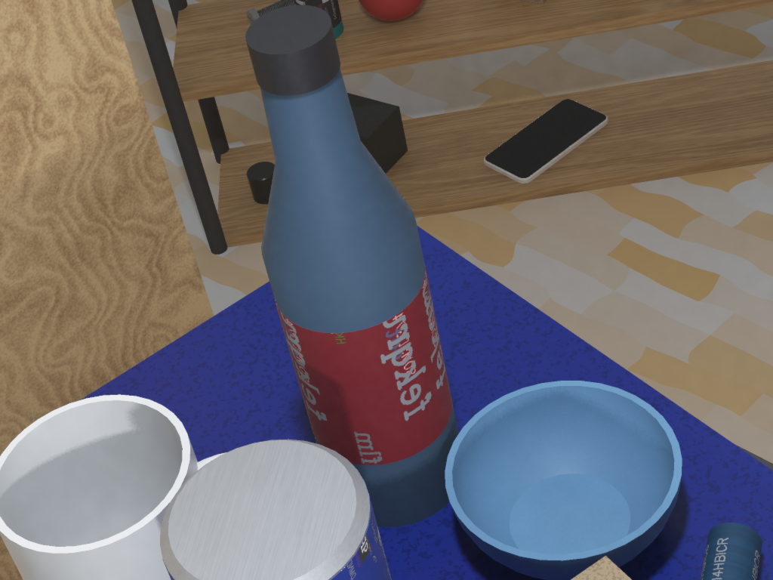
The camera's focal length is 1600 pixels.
Input: Find the distance between the mug near (93, 489) and the bottle near (349, 277). [feet] Format: JSON
Output: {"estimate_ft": 0.5}
Input: How far does the mug near (93, 489) lie from the point of view of this shot (feet)? Format: JSON
Output: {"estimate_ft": 2.2}
Input: How far from the camera would you say the bottle near (349, 277) is (feet)? Format: JSON
Output: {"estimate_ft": 1.9}
Input: Looking at this photo, what's the depth of the bowl near (564, 477) (feet)? Format: JSON
Output: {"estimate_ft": 2.2}
Input: What depth does the camera see point (759, 344) at (feet)? Format: JSON
Output: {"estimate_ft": 5.6}
Input: Can you tell how much farther the camera is from point (701, 167) than from point (691, 403) (feet)? Format: JSON
Output: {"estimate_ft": 0.9}
